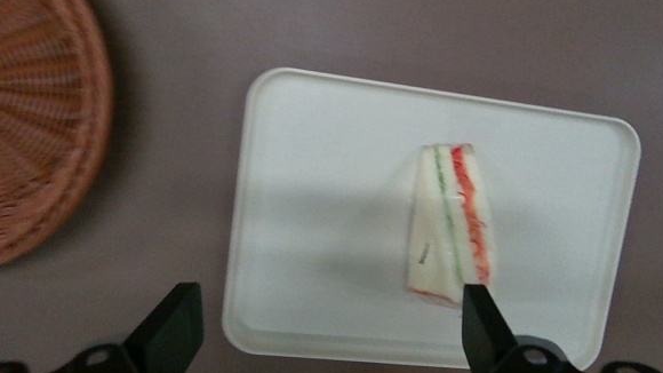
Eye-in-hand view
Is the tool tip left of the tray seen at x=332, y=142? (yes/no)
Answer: no
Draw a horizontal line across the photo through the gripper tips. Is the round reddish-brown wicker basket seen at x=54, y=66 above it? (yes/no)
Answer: Yes.
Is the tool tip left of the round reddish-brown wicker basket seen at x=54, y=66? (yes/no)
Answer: no
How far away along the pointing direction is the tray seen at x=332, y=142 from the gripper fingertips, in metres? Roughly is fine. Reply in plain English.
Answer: To be level with the tray seen at x=332, y=142, the gripper must still advance 0.25 metres.
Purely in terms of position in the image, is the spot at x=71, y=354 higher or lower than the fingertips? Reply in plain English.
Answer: In the image, the spot at x=71, y=354 appears lower than the fingertips.
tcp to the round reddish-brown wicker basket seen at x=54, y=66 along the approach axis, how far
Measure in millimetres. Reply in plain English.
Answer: Along the tool axis, the round reddish-brown wicker basket seen at x=54, y=66 sits beyond the tool tip by 217 millimetres.
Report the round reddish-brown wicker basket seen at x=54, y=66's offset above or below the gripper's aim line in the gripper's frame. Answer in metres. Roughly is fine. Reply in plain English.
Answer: In the gripper's frame, the vertical correction needed to align with the round reddish-brown wicker basket seen at x=54, y=66 is 0.08 metres up.
